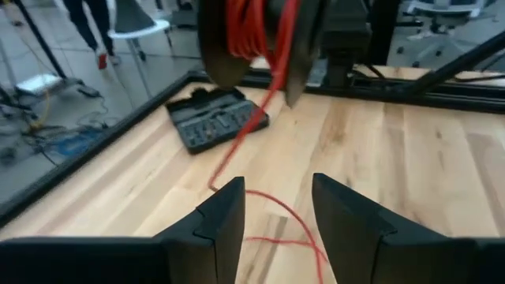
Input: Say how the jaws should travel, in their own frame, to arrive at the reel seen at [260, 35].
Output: 8 mm left, 61 mm up, 7 mm forward
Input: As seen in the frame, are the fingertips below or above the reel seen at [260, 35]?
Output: Below
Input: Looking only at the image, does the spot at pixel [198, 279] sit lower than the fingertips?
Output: Yes
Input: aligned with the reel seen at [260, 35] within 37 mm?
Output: No
